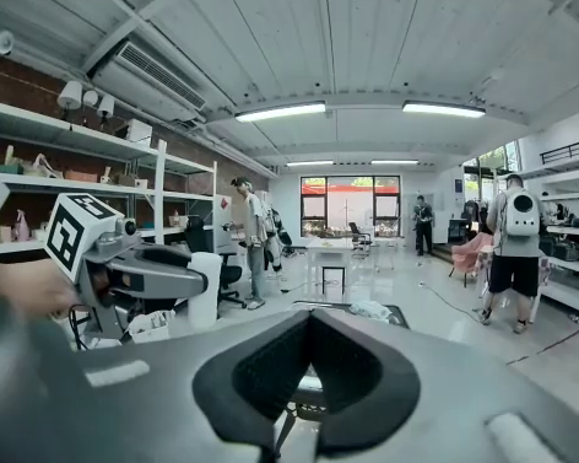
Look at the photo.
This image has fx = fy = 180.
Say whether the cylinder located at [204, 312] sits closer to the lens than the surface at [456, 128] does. yes
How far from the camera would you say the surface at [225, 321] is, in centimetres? 198.8 centimetres.
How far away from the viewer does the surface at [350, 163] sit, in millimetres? Around 4386 millimetres.
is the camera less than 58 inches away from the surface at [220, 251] no
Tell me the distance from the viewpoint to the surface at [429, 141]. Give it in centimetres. It's roughly 318.2 centimetres from the lens.
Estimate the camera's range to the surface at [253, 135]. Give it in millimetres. About 3600 millimetres from the camera.
